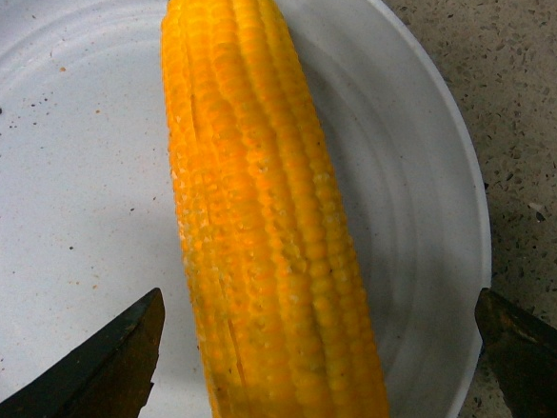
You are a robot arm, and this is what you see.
What's the range from the camera to the corn @ (271, 228)? Reply in plain English.
The camera sees the corn @ (271, 228) at a depth of 9.3 cm.

Tell me which of the spot at (102, 121) and the spot at (459, 260) sits nearer to the lens. Reply in plain English.
Comparing the spot at (102, 121) and the spot at (459, 260), the smaller distance from the camera belongs to the spot at (459, 260).

Is the spot at (492, 177) out past 18 cm from the camera?
No.

